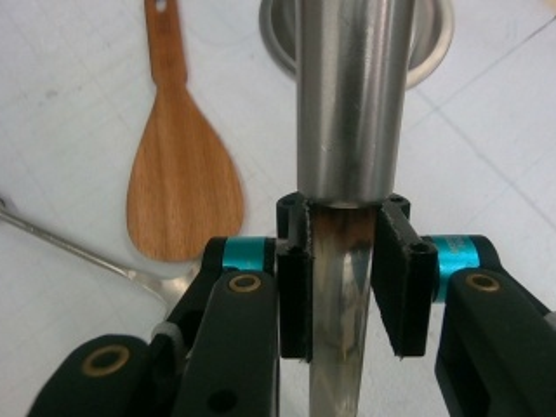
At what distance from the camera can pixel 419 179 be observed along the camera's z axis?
0.24 m

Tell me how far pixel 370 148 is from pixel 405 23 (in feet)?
0.09

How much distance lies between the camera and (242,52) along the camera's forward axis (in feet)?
0.92

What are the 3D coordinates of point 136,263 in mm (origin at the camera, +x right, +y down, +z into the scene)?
(-87, 34, 240)

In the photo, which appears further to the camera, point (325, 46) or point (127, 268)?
point (127, 268)

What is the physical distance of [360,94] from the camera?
0.08 metres

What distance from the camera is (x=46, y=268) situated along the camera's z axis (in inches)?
9.61

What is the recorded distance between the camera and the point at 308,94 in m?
0.08

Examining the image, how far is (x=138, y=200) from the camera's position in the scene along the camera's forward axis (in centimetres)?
24.7

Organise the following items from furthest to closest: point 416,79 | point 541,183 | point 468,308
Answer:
point 416,79 → point 541,183 → point 468,308

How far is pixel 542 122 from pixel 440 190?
0.290 feet

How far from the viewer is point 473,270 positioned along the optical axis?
7.1 cm

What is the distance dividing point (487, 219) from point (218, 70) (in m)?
0.21

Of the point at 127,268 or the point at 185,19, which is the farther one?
the point at 185,19

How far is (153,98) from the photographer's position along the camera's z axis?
273 millimetres

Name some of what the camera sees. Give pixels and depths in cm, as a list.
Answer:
- steel spatula (341, 287): 9.4 cm

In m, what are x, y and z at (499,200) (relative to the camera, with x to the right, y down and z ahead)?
(0.140, -0.005, 0.230)

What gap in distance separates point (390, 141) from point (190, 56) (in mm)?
238
